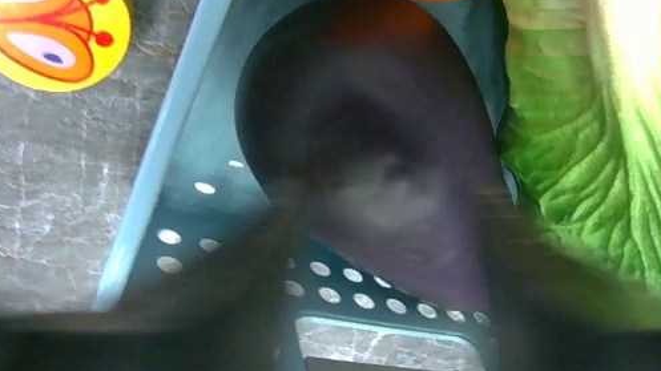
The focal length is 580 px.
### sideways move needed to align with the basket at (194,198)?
I'd say 2.9 inches left.

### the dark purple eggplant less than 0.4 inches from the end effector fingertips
No.

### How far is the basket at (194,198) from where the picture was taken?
Somewhere near 8.6 inches.

